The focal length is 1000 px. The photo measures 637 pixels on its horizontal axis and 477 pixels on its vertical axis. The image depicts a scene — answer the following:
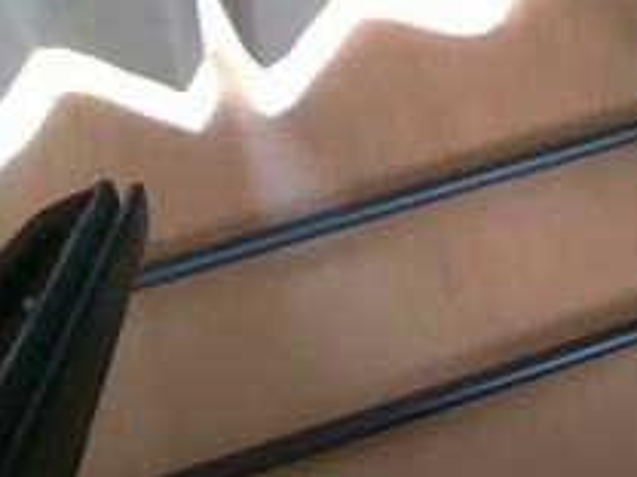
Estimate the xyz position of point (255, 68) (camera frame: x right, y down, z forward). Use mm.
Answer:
(-51, -147, 877)

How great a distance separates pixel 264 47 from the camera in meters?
0.826

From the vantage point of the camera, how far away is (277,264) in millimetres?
813

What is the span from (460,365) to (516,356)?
0.044 meters

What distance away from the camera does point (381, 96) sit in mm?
879

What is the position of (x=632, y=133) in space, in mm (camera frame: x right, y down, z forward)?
(268, -91, 829)

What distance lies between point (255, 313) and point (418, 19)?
12.40 inches

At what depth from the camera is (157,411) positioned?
76.3cm

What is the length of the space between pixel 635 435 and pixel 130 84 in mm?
507

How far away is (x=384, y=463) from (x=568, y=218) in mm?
255

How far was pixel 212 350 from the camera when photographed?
2.570 ft

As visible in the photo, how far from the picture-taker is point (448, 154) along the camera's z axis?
0.850 m

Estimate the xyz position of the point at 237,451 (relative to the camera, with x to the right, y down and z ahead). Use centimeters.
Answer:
(-5.8, 15.6, 74.5)

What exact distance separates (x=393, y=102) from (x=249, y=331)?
24.2cm

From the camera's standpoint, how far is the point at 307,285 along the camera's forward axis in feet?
2.633

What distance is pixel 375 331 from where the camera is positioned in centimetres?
78.2

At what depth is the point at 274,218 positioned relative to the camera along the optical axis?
2.734 ft

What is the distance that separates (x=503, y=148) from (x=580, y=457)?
272mm
